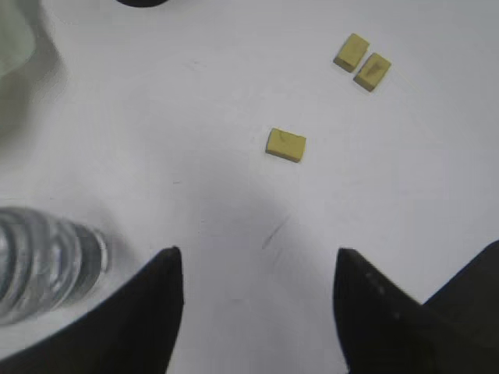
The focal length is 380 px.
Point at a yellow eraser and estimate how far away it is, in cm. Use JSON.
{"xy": [284, 144], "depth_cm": 33.2}
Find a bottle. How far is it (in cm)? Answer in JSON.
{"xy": [54, 259], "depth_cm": 18.9}
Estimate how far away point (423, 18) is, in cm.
39.6
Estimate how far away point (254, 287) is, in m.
0.31
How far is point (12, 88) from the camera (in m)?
0.32
